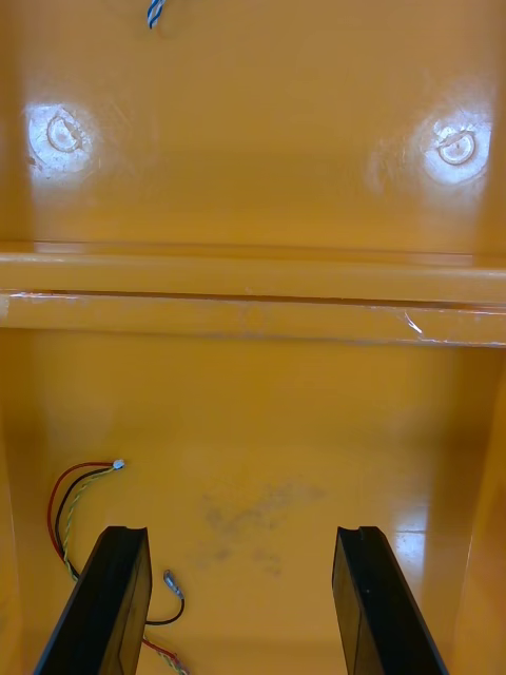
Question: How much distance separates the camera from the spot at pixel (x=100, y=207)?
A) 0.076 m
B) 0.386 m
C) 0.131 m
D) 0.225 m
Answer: D

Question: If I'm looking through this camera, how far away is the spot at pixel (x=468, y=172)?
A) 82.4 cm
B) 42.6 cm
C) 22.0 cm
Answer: C

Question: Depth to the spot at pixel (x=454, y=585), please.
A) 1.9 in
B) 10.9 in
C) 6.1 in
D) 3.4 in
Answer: B

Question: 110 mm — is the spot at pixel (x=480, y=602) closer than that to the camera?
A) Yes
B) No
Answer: B

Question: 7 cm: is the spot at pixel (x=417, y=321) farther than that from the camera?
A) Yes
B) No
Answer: A

